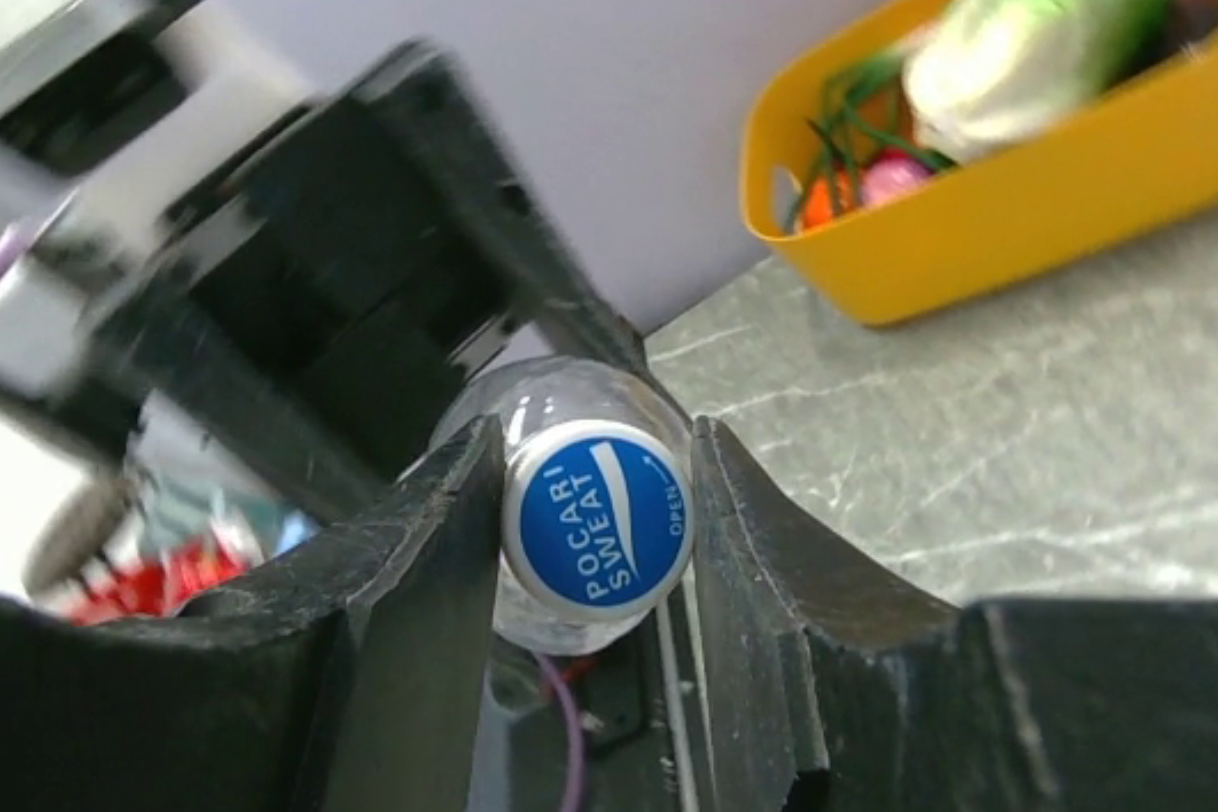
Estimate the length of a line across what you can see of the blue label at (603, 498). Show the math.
True span ≈ 2.6 cm
Edge pixels: (603, 439), (603, 606)
Span in the image = 606 − 439 = 167 px
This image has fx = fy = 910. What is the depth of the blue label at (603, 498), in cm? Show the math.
Depth = focal length × true span ÷ span in the image = 910 × 2.6 ÷ 167 = 14.2 cm
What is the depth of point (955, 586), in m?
0.48
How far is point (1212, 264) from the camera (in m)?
0.50
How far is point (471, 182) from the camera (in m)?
0.22
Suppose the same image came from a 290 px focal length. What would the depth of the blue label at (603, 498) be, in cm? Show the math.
Depth = focal length × true span ÷ span in the image = 290 × 2.6 ÷ 167 = 4.5 cm
